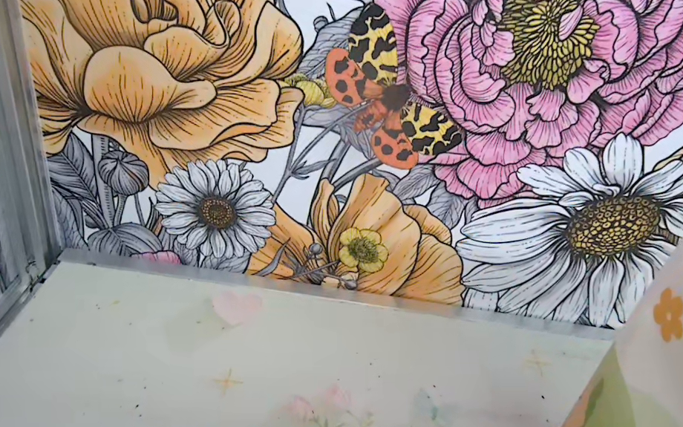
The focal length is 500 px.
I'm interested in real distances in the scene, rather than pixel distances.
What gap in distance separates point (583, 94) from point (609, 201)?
0.416ft

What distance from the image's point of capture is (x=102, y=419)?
0.419m

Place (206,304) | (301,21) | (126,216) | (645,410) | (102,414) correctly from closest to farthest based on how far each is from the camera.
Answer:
(645,410) → (102,414) → (301,21) → (206,304) → (126,216)

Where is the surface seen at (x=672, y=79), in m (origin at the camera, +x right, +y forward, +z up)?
(0.326, 0.466, 0.123)

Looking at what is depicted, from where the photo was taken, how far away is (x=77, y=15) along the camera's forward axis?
1.584ft

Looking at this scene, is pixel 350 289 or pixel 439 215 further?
pixel 350 289

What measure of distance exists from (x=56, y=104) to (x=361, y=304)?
1.188 feet

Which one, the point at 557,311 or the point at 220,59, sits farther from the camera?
the point at 557,311

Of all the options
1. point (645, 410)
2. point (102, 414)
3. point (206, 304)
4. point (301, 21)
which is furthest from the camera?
point (206, 304)

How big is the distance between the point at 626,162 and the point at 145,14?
0.494 metres

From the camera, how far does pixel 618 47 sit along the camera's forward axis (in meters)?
0.457

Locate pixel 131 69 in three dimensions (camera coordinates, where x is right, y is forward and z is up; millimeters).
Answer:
(-196, 504, 127)

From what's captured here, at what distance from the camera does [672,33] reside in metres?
0.447

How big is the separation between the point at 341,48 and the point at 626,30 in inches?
10.56

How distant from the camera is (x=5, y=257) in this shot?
1.850ft

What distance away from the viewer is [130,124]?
53.2 cm

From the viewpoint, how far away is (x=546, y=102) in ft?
1.595

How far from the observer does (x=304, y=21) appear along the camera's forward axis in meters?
0.470

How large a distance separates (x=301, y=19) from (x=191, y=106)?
13.8cm

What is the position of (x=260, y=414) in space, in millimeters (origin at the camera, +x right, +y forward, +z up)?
(-69, 440, -164)

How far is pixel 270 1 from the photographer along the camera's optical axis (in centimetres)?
46.4

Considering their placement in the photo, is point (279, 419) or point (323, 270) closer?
point (279, 419)

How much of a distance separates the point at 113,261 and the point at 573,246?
0.529 metres
